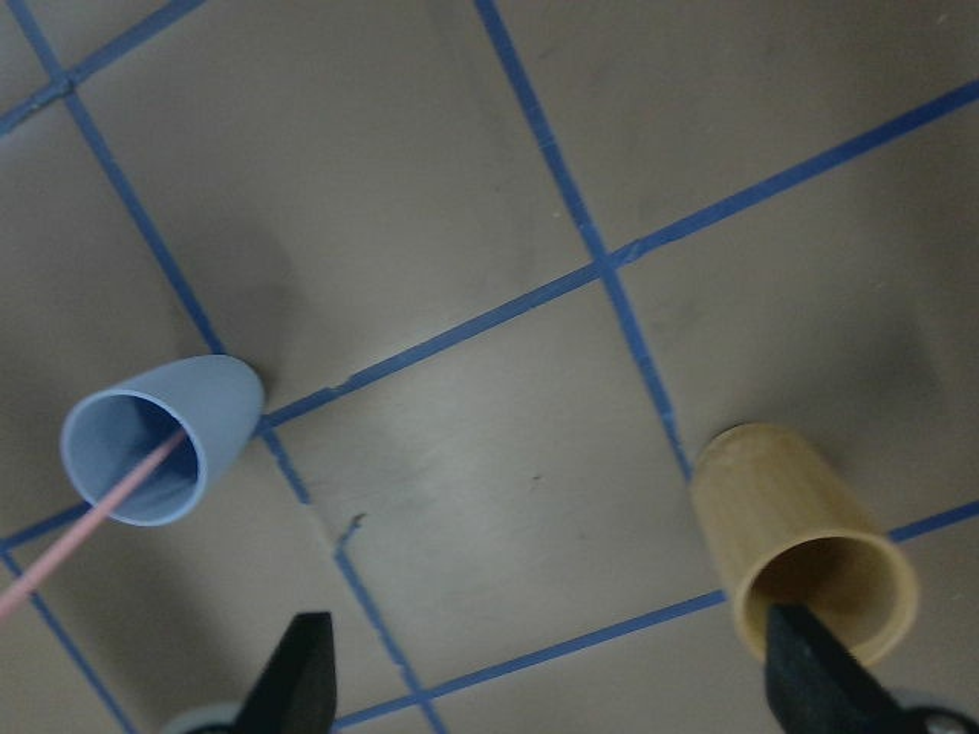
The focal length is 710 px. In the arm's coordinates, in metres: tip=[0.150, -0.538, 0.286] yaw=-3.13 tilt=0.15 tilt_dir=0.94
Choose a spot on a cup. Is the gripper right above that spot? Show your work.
Cup: pixel (790, 535)
Going straight down, the gripper lands at: (553, 352)
Gap right in the picture: about 0.116 m
Gap up in the picture: about -0.069 m
Picture right, in the arm's axes = (cos(yaw), sin(yaw)) = (cos(-3.13), sin(-3.13)) = (-1.000, -0.012)
Picture up, in the arm's axes = (-sin(yaw), cos(yaw)) = (0.012, -1.000)
Move = gap right * picture right + gap up * picture up = 0.116 * (-1.000, -0.012) + (-0.069) * (0.012, -1.000) = (-0.117, 0.068) m
Goal = tip + move = (0.150, -0.538) + (-0.117, 0.068) = (0.033, -0.470) m
Length of the move = sqrt((-0.117)^2 + 0.068^2) = 0.135 m
Lined up (within 0.02 m)? 0.135 >= 0.02, so no
